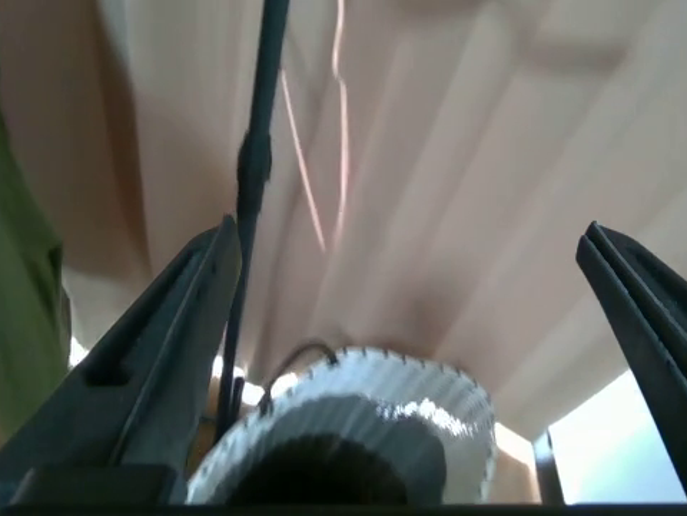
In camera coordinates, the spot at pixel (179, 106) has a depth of 24.2 inches.
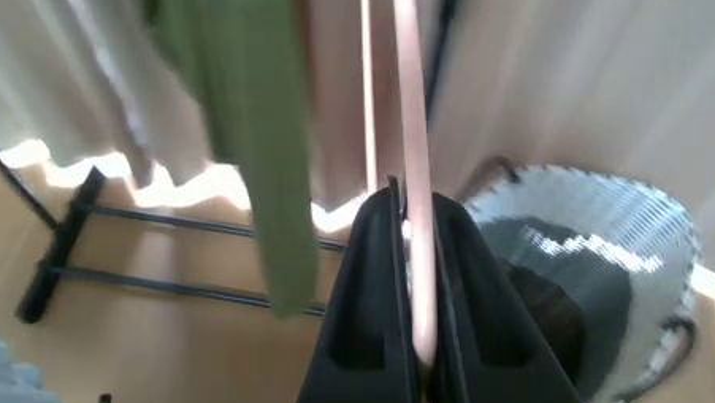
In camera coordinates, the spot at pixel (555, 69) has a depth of 31.6 inches.
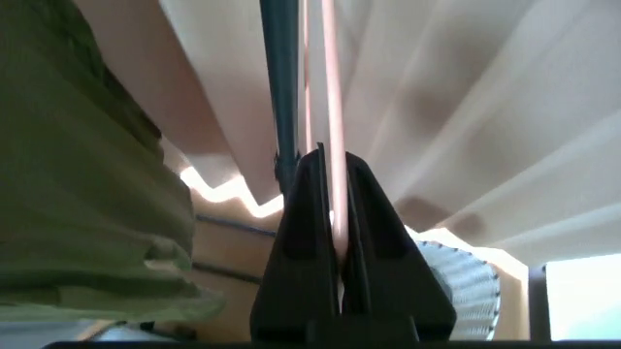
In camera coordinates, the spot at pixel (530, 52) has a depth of 14.1 inches.
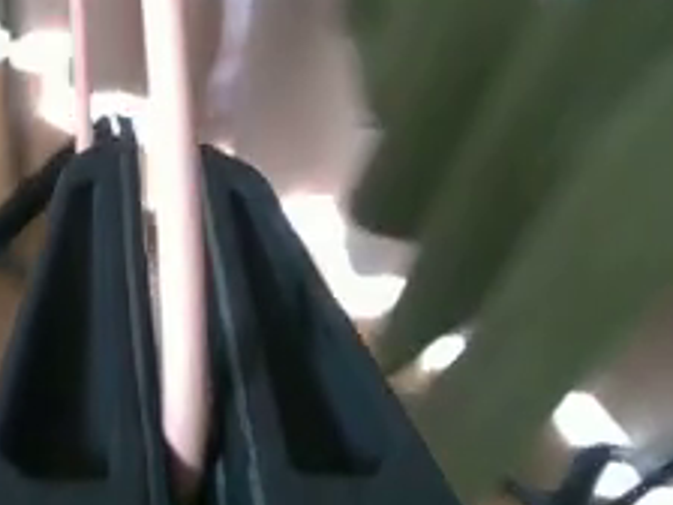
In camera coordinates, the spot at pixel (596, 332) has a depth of 20.8 inches.
